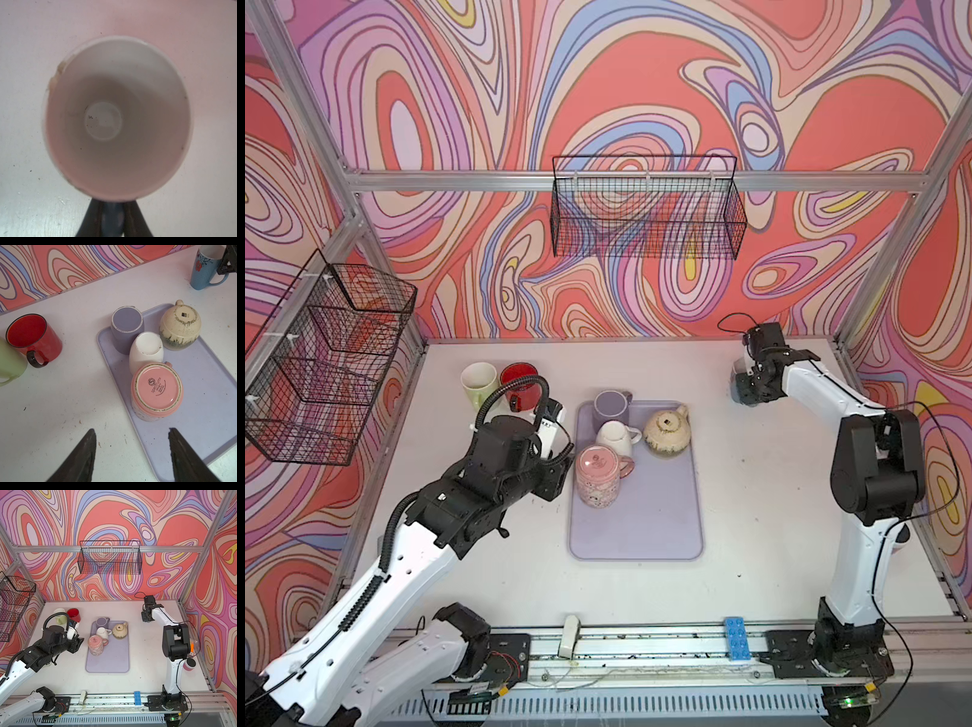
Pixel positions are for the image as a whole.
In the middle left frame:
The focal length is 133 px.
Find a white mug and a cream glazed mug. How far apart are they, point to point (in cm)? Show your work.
White mug: pixel (147, 348), depth ≈ 25.8 cm
Cream glazed mug: pixel (181, 327), depth ≈ 29.9 cm
Offset in the image plane ≈ 9.4 cm
Depth offset = 29.9 − 25.8 = 4.1 cm
Straight-line distance = √(offset in the image plane² + depth offset²) = √(9.4² + 4.1²) = 10.3 cm
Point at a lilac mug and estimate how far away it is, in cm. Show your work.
Position in the image: (127, 322)
Edges: (112, 331), (144, 328)
Size in the image = √((144 − 112)² + (331 − 328)²) = 32 px
True size ≈ 7.6 cm
Distance from the camera = focal length × true size ÷ size in the image = 133 × 7.6 ÷ 32 = 31.6 cm
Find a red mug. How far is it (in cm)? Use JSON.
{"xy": [32, 335], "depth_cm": 35.0}
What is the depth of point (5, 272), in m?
0.390
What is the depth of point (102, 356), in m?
0.369
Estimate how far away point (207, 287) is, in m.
0.477
